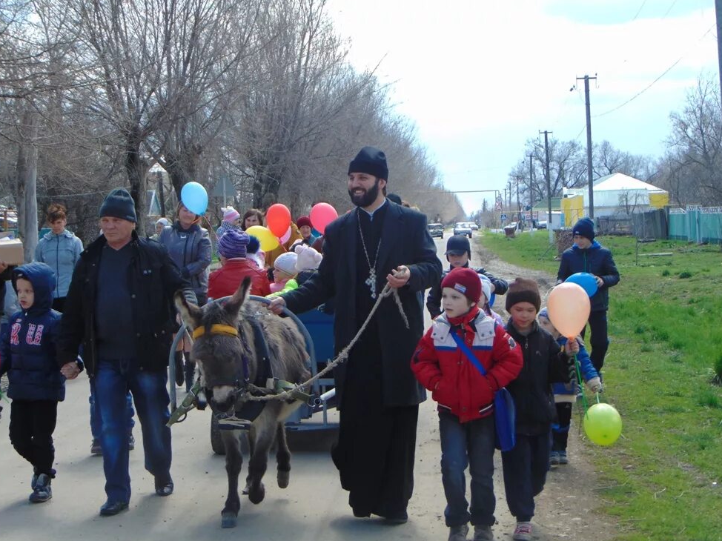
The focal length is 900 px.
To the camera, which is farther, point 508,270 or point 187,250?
point 508,270

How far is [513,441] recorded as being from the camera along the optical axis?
5.30 m

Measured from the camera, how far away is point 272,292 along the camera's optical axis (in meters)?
8.59

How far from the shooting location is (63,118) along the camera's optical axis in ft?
43.2

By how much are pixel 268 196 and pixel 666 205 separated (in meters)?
38.2

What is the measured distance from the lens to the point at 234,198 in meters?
30.9

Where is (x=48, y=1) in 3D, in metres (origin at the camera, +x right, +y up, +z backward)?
(-5.35, 4.61, -15.31)

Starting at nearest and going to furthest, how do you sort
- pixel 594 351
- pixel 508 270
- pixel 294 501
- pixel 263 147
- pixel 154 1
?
1. pixel 294 501
2. pixel 594 351
3. pixel 154 1
4. pixel 263 147
5. pixel 508 270

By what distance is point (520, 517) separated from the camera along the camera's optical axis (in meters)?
5.46

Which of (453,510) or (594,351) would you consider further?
(594,351)

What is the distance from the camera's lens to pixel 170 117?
1765 cm

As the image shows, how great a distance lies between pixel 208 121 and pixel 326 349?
507 inches

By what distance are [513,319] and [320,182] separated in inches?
1004

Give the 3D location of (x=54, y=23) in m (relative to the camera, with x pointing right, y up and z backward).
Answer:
(-5.12, 4.13, -14.95)

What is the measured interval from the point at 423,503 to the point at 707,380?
17.1 ft

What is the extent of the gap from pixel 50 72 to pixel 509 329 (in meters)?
7.18

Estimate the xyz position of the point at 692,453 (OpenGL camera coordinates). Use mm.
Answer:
(2660, -1471, -7193)

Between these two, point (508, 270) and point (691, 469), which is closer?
point (691, 469)

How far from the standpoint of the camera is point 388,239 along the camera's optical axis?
5.74m

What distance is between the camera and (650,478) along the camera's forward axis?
6640 mm

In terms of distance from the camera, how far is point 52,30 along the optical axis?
14313 millimetres

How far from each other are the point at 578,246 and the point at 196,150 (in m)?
12.8

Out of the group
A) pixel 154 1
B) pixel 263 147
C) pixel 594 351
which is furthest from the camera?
pixel 263 147
